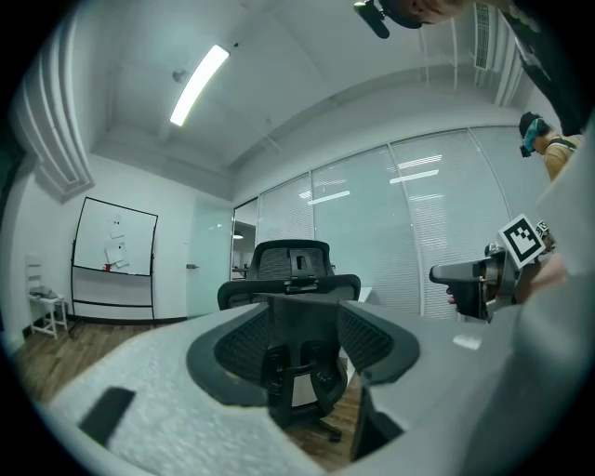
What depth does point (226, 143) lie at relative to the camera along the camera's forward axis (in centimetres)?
237.5

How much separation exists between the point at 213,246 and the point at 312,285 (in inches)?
109.24

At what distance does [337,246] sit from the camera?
1548mm

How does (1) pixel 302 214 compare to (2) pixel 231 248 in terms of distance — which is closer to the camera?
(1) pixel 302 214

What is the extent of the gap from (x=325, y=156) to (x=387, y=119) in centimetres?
100.8

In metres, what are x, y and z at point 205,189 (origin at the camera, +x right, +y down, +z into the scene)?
(-1.975, -0.987, 2.537)

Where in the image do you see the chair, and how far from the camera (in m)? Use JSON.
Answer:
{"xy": [295, 280], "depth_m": 0.385}

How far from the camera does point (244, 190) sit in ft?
9.269

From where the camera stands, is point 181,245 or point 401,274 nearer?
point 401,274

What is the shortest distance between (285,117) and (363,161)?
1.563 m

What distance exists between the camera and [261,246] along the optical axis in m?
0.479

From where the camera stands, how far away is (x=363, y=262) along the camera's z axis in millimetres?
1354

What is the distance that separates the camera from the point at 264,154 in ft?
8.785

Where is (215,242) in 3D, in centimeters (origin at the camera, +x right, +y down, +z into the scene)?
(-171.7, 12.1, 258.1)

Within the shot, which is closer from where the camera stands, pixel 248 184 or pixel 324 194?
pixel 324 194

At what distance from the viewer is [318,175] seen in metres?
1.849

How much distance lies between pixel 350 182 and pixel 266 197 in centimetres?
144.9

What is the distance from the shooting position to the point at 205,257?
2.388 m
